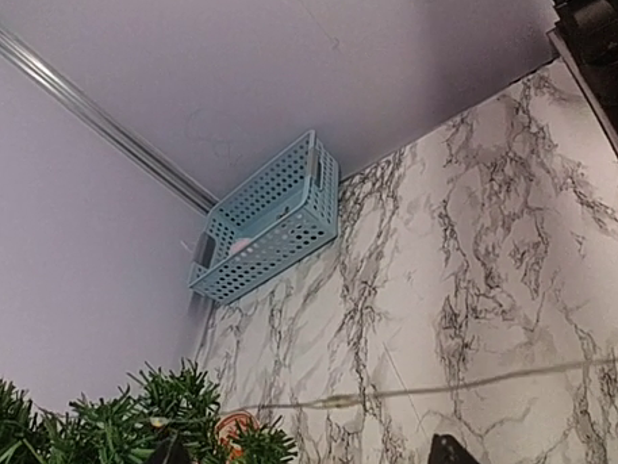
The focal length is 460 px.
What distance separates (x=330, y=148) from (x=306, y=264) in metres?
0.239

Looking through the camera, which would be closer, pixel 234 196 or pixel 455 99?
pixel 455 99

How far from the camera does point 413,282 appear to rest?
0.505 metres

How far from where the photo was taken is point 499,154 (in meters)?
0.515

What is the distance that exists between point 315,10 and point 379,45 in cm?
11.1

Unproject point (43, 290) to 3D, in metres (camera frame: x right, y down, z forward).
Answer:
(-0.425, 0.095, 0.645)

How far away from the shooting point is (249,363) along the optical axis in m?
0.643

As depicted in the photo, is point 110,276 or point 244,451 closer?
point 244,451

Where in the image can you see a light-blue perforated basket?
(267,215)

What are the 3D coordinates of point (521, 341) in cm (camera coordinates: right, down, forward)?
(18.3, 9.5, 35.8)

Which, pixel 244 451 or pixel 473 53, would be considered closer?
pixel 244 451

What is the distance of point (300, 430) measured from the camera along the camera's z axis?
0.487 meters

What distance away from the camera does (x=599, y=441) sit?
0.843 feet

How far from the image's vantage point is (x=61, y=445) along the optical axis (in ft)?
0.579

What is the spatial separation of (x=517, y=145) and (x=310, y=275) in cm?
34.1

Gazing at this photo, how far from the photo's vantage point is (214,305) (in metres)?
0.846

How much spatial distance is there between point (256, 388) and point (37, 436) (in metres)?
0.422

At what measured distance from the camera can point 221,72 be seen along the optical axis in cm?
73.8
